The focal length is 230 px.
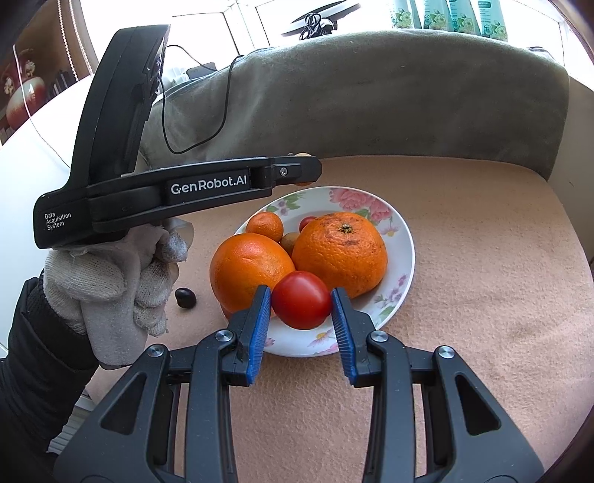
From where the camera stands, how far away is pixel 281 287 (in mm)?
118

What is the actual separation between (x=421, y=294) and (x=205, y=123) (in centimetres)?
38.5

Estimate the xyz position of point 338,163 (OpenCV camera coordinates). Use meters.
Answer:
(0.057, -0.100, 0.311)

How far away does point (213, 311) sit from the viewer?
21.5 centimetres

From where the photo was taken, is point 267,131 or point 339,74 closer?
point 339,74

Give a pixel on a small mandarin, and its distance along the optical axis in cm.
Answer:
(264, 227), 21.5 cm

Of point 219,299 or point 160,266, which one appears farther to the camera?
point 219,299

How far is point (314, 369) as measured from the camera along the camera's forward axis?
0.490 feet

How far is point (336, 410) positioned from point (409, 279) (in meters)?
0.107

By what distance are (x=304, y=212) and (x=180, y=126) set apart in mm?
294

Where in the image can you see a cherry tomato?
[307,221]

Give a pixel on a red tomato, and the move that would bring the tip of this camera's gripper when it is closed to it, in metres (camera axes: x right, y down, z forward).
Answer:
[302,305], offset (0.001, -0.001, -0.019)

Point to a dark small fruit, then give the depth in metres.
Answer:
[185, 297], 0.222 metres

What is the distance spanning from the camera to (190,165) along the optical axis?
0.252ft

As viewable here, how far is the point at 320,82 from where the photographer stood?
23.3 cm

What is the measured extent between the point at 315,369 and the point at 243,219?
0.710 feet

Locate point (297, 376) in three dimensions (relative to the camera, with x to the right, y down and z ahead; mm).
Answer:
(0, 107, 148)

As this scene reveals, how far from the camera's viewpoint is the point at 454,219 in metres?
0.203

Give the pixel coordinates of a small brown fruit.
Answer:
(290, 242)

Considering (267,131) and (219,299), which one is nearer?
(219,299)

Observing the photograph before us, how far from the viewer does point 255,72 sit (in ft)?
0.816

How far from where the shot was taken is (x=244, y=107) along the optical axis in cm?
29.0
